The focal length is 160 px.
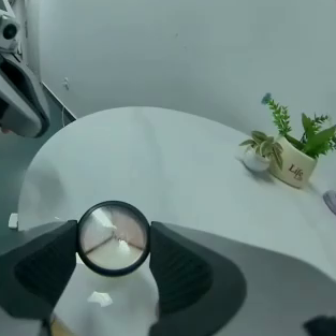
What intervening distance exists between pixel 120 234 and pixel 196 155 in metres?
0.27

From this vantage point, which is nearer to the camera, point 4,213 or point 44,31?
point 4,213

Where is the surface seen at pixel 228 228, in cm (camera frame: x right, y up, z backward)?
(8.9, -8.6, -24.1)

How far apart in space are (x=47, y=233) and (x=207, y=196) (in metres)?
0.24

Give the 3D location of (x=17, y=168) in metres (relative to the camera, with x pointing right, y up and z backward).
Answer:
(-1.134, -0.041, -0.903)

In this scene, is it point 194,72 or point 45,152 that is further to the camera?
point 194,72

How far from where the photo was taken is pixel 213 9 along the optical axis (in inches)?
16.83

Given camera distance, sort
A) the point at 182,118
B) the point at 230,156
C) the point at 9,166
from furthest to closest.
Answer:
the point at 9,166 → the point at 182,118 → the point at 230,156

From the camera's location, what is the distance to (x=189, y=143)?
0.38 meters

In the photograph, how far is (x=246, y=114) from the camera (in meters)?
0.54

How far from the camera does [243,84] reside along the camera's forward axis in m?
0.50

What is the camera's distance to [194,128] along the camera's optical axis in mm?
441

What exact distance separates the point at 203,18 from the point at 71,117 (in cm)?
157.7

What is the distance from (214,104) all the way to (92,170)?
0.52 metres

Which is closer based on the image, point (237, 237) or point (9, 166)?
point (237, 237)

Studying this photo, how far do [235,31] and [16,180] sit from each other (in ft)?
4.87

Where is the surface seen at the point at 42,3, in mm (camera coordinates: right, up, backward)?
(-1383, 2050, -971)

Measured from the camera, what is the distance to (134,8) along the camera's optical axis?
0.57 meters

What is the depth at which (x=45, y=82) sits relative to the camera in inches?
65.82

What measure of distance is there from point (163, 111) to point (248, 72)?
309 millimetres

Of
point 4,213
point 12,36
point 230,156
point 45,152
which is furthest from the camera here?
point 4,213

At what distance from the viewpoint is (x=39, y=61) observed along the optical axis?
5.238ft

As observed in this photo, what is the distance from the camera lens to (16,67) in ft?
0.34
